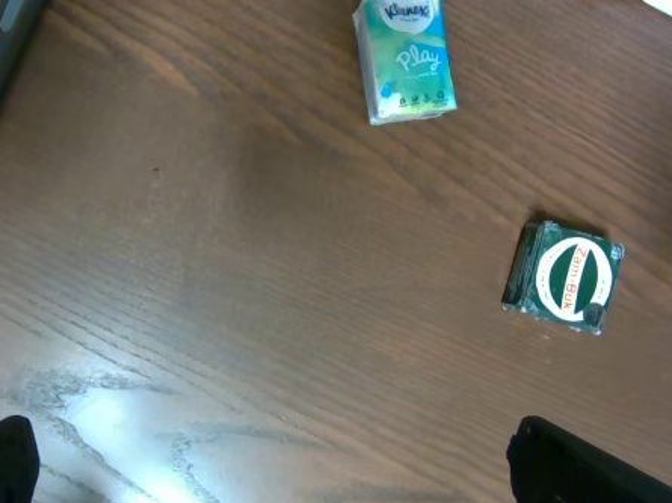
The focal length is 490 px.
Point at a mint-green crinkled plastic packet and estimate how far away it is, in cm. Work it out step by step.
Location: (402, 37)
Endpoints: (361, 64), (446, 52)
Size in pixels = √((446 − 361)² + (64 − 52)²) = 86 px
Real size ≈ 5.2 cm
Distance from the camera = focal length × real size / size in pixels = 490 × 5.2 / 86 = 29.6 cm
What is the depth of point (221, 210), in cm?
32.0
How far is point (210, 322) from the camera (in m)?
0.322
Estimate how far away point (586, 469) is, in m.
0.073
